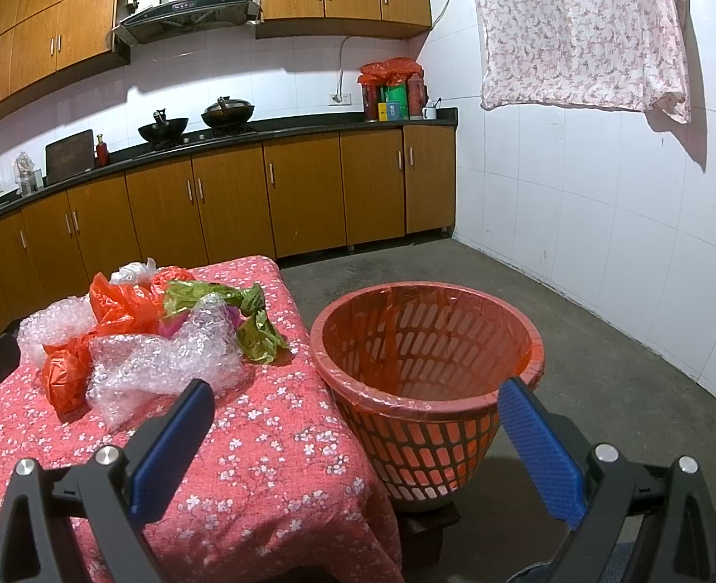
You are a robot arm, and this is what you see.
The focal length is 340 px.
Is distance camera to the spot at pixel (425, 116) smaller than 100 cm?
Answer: no
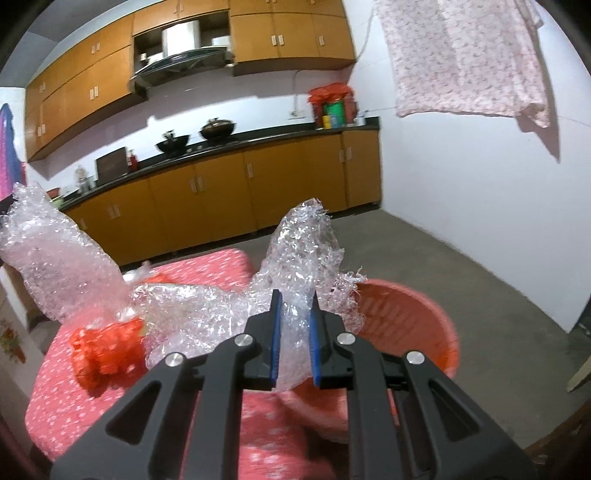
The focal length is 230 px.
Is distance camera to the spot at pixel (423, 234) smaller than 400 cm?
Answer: yes
